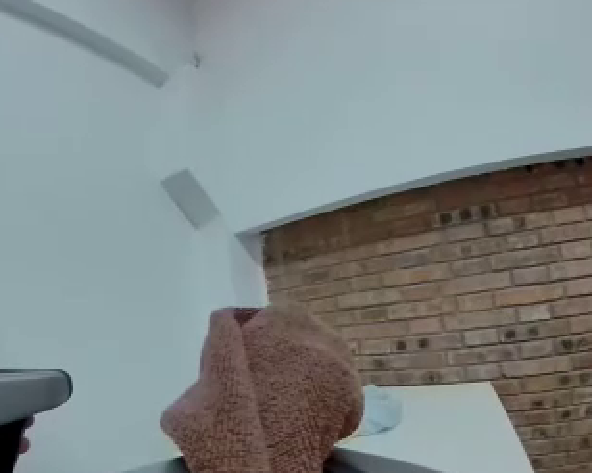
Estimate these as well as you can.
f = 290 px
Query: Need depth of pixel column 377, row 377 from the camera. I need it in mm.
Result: 994 millimeters
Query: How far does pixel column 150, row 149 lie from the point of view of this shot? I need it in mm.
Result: 1175 millimeters
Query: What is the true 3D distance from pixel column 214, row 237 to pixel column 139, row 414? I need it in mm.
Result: 741 millimeters
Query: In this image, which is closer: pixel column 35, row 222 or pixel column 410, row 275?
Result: pixel column 35, row 222
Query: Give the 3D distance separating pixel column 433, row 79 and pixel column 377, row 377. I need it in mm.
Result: 1090 millimeters
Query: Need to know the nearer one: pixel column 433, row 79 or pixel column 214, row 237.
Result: pixel column 433, row 79
